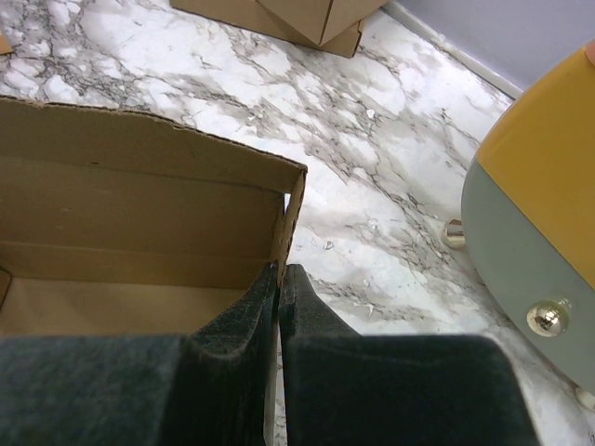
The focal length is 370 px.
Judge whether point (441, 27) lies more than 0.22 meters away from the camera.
yes
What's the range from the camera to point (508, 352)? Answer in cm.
28.2 centimeters
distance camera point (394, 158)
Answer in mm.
344 millimeters
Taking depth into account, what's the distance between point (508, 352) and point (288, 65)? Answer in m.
0.327 meters
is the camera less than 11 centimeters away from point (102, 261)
no
